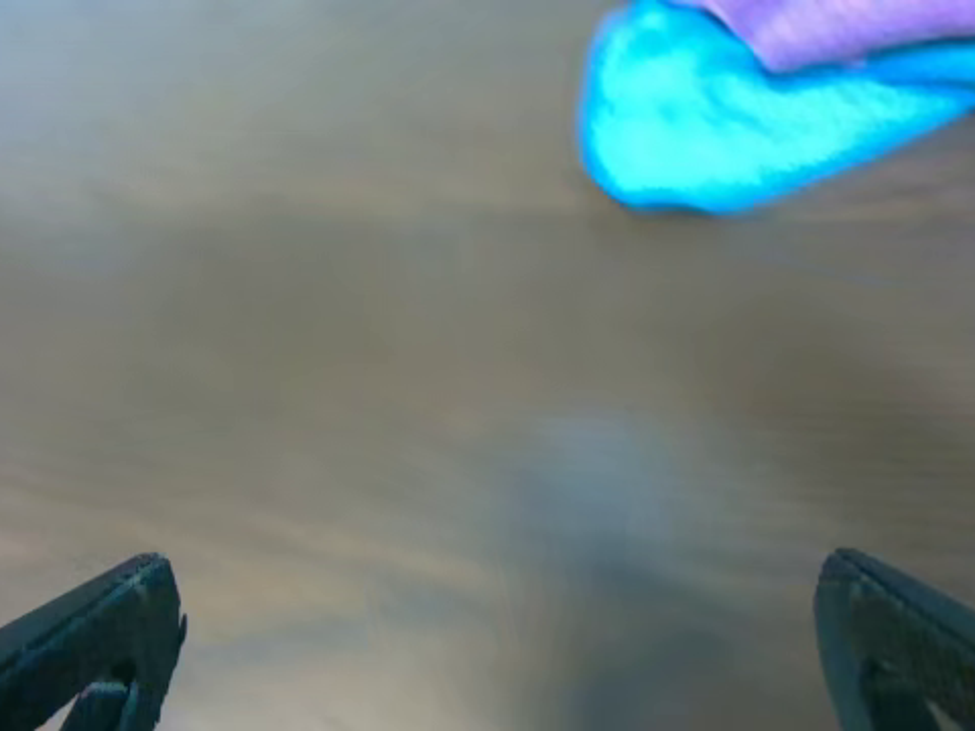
With respect to the fingers, the blue cloth at pixel (718,122) is located on the right.
To aim directly at the blue cloth at pixel (718,122), the end effector must shift, in its own camera frame, up.
The forward distance from the fingertips along the approach axis to the blue cloth at pixel (718,122) is 26 cm.
